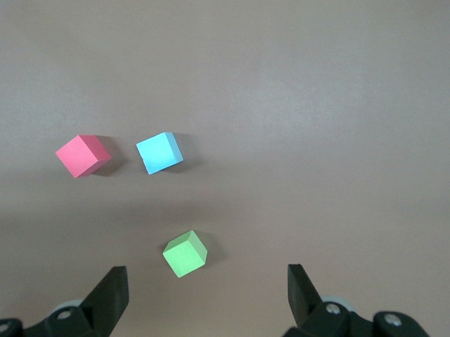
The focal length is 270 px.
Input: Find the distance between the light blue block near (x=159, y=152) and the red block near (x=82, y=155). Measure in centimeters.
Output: 14.4
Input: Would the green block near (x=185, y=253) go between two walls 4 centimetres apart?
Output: No.
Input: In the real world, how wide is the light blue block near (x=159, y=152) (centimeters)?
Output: 7.1
